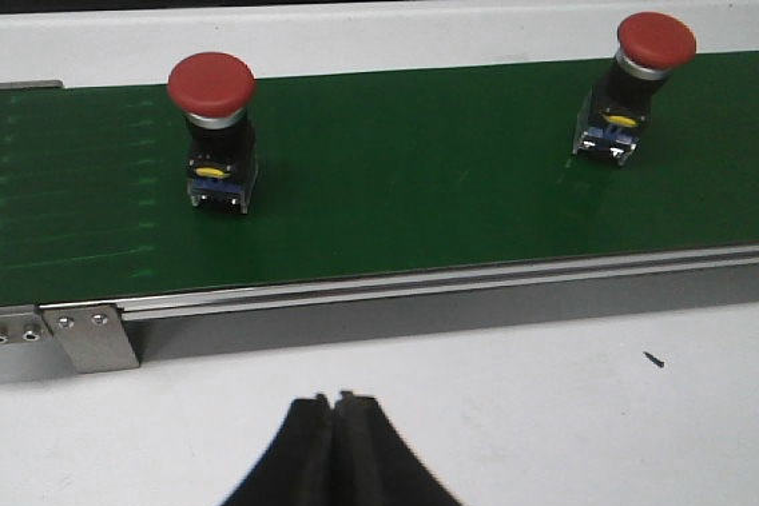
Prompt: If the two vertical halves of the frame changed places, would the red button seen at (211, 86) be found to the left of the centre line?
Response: no

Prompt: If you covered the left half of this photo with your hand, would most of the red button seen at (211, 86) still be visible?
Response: no

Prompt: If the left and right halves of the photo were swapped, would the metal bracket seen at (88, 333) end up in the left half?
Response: no

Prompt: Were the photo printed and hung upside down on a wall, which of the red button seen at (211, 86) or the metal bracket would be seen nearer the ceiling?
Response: the metal bracket

